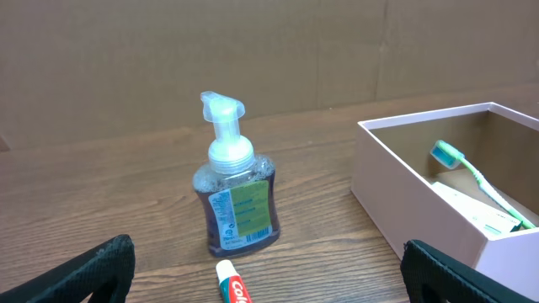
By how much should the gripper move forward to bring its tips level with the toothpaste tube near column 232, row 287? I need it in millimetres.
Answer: About 95 millimetres, forward only.
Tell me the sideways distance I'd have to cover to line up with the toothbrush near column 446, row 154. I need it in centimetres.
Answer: Roughly 22.7 centimetres to the right for the toothbrush near column 446, row 154.
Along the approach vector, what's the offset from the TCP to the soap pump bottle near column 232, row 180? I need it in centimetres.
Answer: It's 14.4 centimetres.
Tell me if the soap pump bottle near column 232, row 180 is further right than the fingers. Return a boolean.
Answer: False
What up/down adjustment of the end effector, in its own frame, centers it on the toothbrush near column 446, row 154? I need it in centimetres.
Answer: The gripper's vertical error to the toothbrush near column 446, row 154, expressed in its own frame, is 8.4 centimetres down.
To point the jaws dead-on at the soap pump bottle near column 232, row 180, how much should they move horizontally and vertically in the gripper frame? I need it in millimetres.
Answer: To line the gripper up with the soap pump bottle near column 232, row 180 in its own frame, it should move 34 millimetres to the left and 62 millimetres down.
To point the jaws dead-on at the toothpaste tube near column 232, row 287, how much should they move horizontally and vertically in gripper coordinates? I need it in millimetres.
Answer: To center the toothpaste tube near column 232, row 287 on the tool axis, the gripper moves 33 millimetres to the left and 144 millimetres down.
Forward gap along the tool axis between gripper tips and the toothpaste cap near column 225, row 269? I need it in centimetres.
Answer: Roughly 11.6 centimetres.
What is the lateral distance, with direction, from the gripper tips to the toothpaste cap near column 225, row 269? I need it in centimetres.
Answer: 4.3 centimetres to the left or so.
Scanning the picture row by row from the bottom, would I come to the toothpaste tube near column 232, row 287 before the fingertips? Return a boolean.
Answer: True.
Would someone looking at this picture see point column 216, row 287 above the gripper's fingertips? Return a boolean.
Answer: False.
